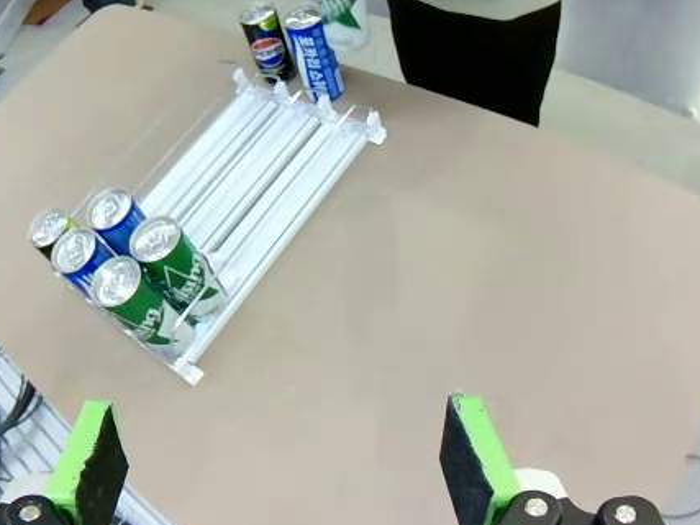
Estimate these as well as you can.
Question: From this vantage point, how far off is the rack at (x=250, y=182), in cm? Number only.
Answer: 73.8

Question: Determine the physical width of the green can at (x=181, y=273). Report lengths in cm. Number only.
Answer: 5.4

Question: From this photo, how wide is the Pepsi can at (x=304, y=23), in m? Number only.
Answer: 0.050

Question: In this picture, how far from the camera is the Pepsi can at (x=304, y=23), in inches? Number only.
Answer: 27.3

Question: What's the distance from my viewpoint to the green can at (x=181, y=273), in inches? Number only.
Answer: 21.9

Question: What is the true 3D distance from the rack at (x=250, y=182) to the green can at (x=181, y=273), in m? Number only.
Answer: 0.213

